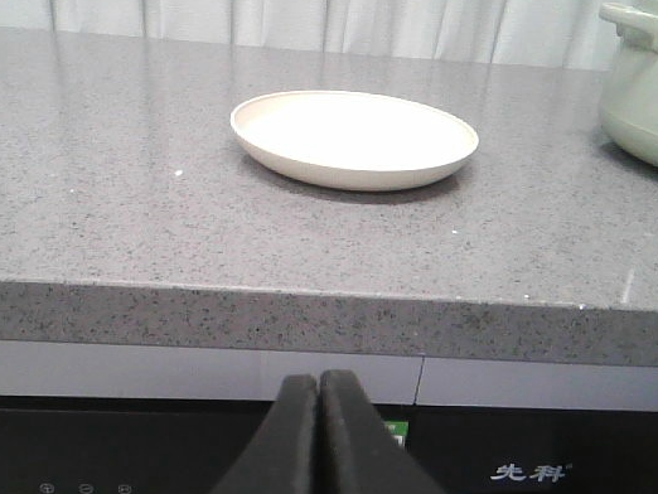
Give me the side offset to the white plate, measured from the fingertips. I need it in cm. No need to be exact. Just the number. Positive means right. 4
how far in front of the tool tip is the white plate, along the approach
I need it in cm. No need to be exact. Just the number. 43
